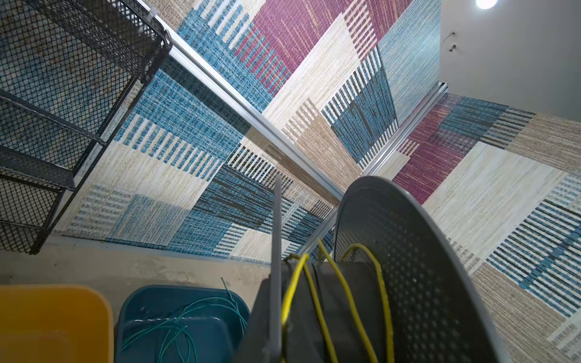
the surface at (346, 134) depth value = 26.4 inches
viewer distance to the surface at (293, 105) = 20.2 inches
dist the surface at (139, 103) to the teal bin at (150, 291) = 11.8 inches
